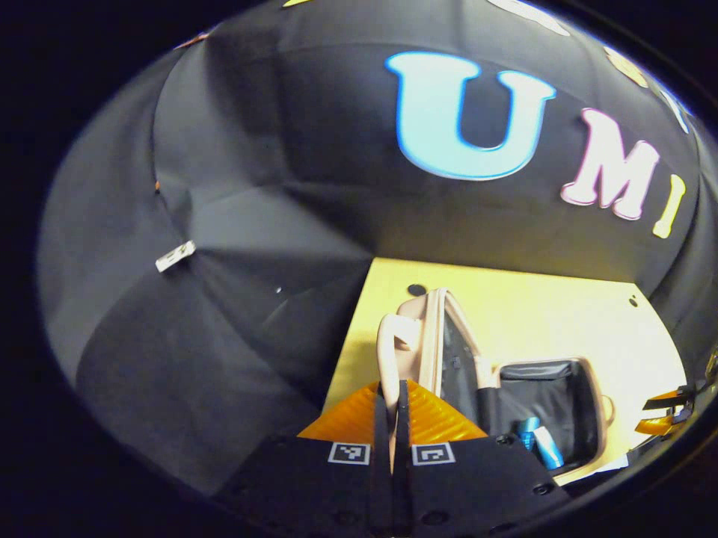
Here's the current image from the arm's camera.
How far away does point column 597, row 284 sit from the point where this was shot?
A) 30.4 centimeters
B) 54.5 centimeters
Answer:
B) 54.5 centimeters
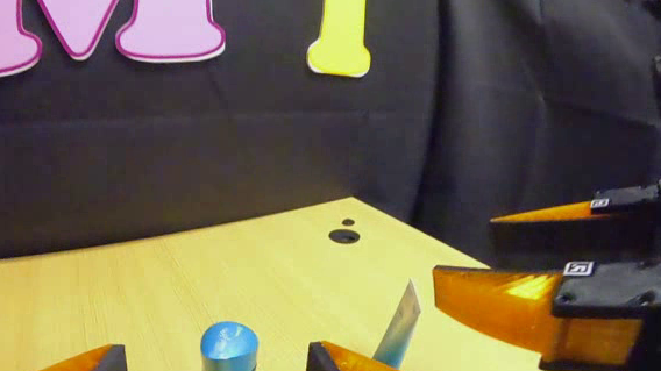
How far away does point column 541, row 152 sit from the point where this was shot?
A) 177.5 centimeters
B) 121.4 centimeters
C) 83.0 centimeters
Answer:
C) 83.0 centimeters
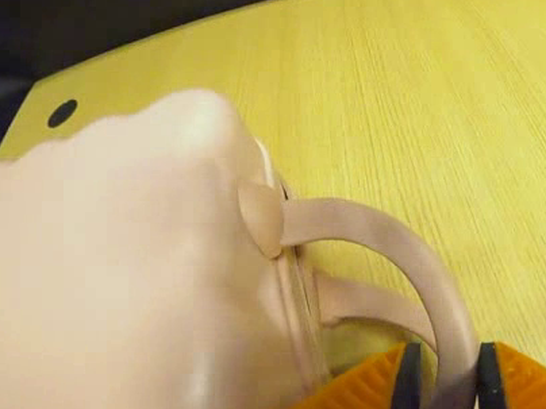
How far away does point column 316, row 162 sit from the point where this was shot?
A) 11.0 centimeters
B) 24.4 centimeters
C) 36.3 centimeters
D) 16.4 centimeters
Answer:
C) 36.3 centimeters
